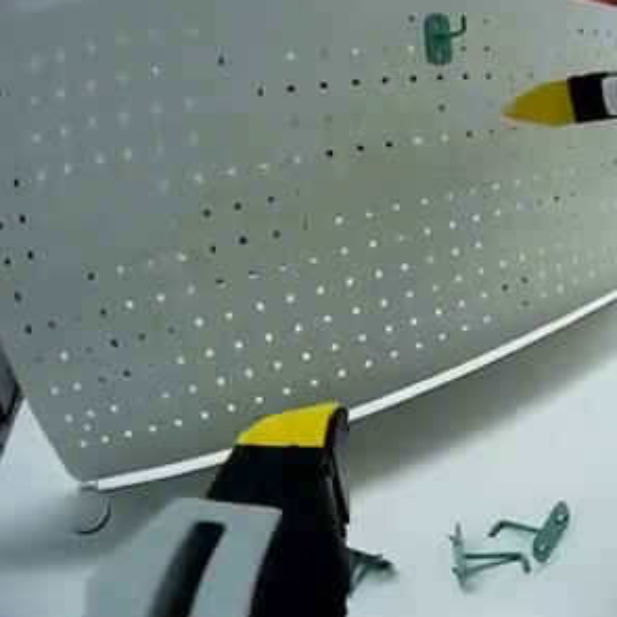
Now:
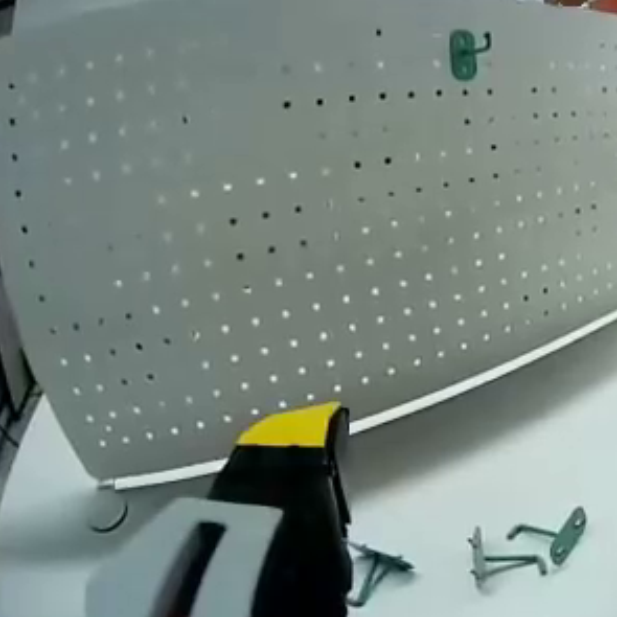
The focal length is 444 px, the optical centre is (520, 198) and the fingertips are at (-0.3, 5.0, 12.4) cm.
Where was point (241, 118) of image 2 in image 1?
[215, 107]
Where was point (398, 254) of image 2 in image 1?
[374, 243]
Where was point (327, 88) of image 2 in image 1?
[300, 76]
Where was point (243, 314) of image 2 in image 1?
[221, 308]
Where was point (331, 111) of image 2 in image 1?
[305, 99]
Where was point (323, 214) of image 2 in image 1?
[298, 204]
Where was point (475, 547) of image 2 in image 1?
[456, 544]
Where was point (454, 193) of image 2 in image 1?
[431, 181]
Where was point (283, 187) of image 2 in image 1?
[256, 177]
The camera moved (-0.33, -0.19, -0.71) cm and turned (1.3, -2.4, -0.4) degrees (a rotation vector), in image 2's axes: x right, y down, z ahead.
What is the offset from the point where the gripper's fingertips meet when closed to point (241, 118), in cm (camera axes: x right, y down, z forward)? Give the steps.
Same point in image 1: (215, 107)
Lens distortion: too large to triangulate
Depth ≈ 26.5 cm
Right of the camera ≈ -19.7 cm
Down from the camera ≈ -5.7 cm
Offset = (right, down, depth) − fingertips = (-19.7, -5.7, 26.5) − (-0.3, 5.0, 12.4) = (-19.4, -10.7, 14.1) cm
Would the fingertips close on that exact spot? no
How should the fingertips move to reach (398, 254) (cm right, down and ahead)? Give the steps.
Same point in image 1: (374, 243)
Lens distortion: small
With the camera's turn undone = (374, 243) rotated by (-1.3, 2.4, 0.4) degrees = (394, 252)
Shift in x = 394 − 398 = -4 px, too small to triangulate
Depth ≈ 35.6 cm
Right of the camera ≈ -10.1 cm
Down from the camera ≈ 4.6 cm
Offset = (right, down, depth) − fingertips = (-10.1, 4.6, 35.6) − (-0.3, 5.0, 12.4) = (-9.8, -0.4, 23.2) cm
Would the fingertips close on that exact spot? no
